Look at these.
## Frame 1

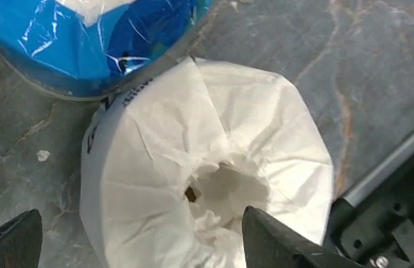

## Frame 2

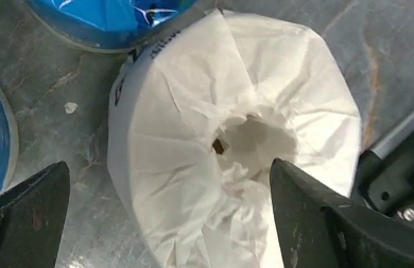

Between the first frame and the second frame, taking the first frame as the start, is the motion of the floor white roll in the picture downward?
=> no
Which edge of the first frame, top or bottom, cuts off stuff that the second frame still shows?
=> bottom
